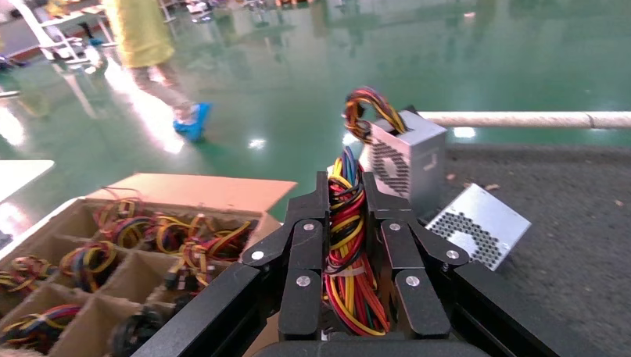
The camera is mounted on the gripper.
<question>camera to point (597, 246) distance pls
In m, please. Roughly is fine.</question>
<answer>0.45 m</answer>
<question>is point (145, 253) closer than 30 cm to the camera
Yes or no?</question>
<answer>no</answer>
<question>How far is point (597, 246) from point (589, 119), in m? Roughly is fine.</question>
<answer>0.25 m</answer>
